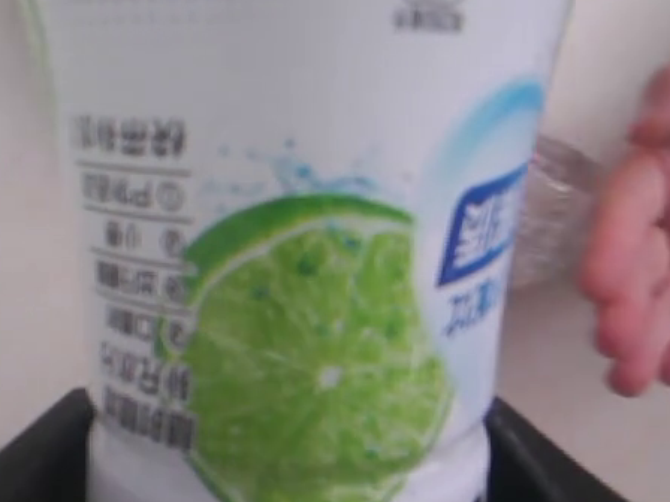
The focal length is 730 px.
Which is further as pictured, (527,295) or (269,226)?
(527,295)

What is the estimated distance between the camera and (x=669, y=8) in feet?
1.25

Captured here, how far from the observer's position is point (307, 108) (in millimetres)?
67

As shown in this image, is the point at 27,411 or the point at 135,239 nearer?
the point at 135,239

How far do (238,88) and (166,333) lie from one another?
0.03 meters

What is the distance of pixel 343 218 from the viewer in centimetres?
7.0

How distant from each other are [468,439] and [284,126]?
0.161ft

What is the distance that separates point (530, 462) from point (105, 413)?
53 mm

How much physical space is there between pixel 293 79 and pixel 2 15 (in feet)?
0.81

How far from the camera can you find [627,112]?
0.37m

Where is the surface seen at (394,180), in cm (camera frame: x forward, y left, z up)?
(7.1, -0.6, 0.7)

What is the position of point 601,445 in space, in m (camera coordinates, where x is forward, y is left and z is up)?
(0.371, -0.129, -0.095)

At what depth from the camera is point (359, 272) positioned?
7.2 cm

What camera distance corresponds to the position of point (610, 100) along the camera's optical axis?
370 mm

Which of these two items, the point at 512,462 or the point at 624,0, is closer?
the point at 512,462

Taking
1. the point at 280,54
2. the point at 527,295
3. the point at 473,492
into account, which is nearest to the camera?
the point at 280,54

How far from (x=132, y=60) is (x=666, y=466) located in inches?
15.26

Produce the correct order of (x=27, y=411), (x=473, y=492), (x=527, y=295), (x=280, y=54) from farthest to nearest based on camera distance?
1. (x=527, y=295)
2. (x=27, y=411)
3. (x=473, y=492)
4. (x=280, y=54)

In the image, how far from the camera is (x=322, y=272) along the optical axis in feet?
0.23

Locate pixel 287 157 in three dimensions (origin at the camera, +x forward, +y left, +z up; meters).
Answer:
(0.068, 0.004, 0.009)

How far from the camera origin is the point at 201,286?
0.07 metres

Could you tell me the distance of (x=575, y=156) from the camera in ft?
0.95
